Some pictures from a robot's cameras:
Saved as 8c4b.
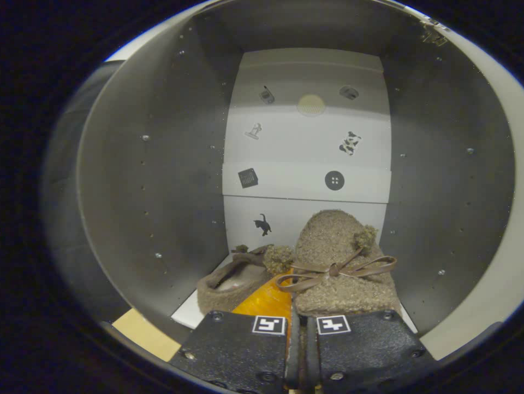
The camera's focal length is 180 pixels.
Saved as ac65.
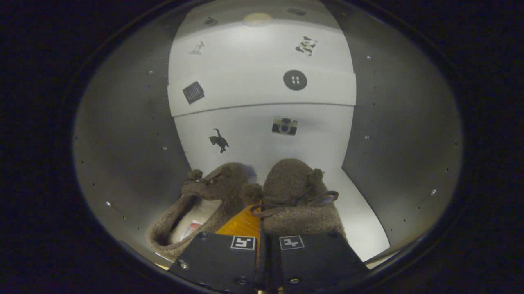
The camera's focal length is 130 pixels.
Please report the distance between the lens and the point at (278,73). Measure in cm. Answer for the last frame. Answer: Roughly 17.5 cm.
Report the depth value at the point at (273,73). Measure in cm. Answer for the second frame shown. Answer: Close to 17.5 cm.
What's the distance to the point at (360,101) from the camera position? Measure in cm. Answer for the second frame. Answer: Around 17.7 cm.
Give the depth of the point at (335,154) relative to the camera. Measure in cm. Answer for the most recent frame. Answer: I'd estimate 25.1 cm.
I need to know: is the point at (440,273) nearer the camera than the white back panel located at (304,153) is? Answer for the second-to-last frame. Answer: Yes
